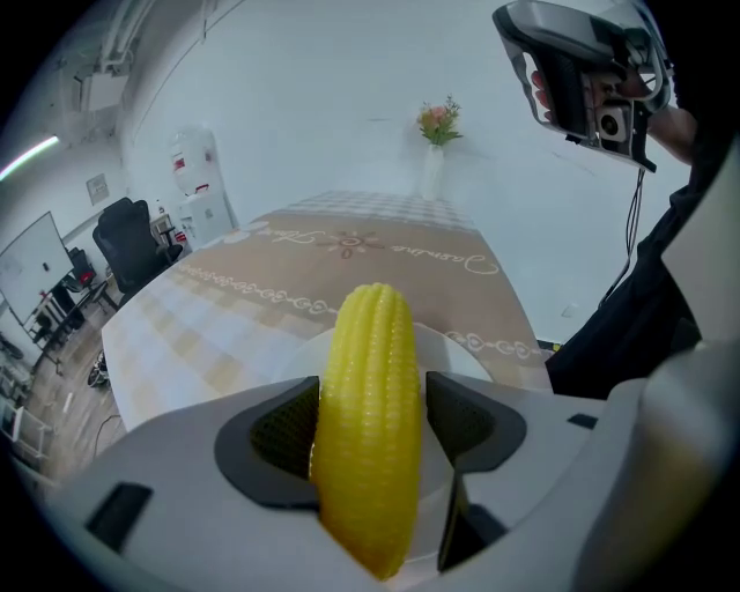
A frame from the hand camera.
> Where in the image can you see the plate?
(x=445, y=355)
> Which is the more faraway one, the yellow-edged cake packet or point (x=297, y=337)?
Yellow-edged cake packet not found
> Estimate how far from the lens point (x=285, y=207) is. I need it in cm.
51.7
